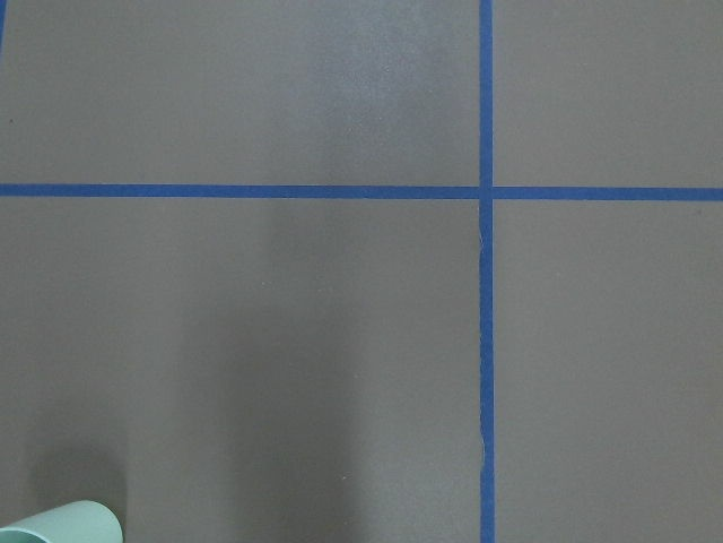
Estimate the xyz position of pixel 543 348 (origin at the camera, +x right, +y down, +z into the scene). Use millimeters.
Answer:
(137, 60, 392)

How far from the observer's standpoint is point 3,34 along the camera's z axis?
16.88 inches

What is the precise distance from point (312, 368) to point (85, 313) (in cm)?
18.2

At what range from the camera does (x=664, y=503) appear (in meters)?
0.378

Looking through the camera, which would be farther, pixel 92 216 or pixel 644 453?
pixel 92 216

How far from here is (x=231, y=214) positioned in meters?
0.408

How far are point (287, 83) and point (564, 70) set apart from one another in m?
0.220

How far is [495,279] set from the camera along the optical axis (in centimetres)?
39.8

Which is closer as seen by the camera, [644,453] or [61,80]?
[644,453]

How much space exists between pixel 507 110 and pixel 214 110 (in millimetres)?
233

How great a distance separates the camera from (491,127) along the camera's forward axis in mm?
409

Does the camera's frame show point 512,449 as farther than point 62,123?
No

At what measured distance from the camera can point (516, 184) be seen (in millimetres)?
404

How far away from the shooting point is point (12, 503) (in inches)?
15.36

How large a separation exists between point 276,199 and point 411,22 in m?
0.180

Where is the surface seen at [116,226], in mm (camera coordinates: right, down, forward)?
(-193, -34, 410)

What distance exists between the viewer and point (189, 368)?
0.397 meters

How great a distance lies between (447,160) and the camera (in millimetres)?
408

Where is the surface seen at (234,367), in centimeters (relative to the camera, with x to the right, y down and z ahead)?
(-9.7, 7.4, 39.6)

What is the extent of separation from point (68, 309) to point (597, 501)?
42.4 centimetres

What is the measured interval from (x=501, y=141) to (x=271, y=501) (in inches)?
12.76
